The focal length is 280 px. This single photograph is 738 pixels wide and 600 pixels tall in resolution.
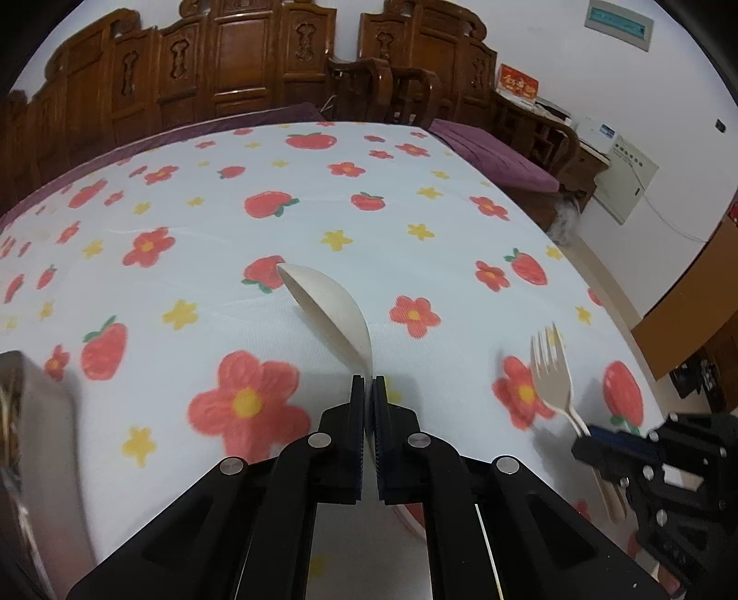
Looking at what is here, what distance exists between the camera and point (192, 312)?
0.552ft

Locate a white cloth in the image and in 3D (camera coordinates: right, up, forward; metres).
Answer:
(461, 208), at (0.109, 0.123, 0.304)

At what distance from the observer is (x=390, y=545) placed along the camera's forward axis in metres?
0.11

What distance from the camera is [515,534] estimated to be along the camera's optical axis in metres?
0.04

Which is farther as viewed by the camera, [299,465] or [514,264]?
[514,264]

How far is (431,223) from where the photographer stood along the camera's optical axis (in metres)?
0.27

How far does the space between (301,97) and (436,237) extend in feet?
3.23

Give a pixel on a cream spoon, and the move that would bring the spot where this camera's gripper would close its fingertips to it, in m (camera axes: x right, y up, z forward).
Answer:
[332, 305], offset (-0.015, 0.038, -0.010)

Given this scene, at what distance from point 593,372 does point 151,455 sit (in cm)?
33.6

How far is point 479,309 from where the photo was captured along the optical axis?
21.1 cm

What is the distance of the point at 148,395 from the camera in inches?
5.06

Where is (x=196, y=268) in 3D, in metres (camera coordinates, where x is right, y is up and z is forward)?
(-0.134, 0.036, 0.191)

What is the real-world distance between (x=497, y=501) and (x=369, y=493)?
86 mm

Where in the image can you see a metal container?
(32, 416)

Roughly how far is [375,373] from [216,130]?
908mm

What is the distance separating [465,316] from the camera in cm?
20.4

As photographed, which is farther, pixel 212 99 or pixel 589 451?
pixel 212 99

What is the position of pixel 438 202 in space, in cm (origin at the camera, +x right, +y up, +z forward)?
(8.0, 12.8, 30.1)

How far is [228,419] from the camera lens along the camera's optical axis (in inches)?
5.26

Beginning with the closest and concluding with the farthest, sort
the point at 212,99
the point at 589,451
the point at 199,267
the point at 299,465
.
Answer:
the point at 299,465 → the point at 589,451 → the point at 199,267 → the point at 212,99
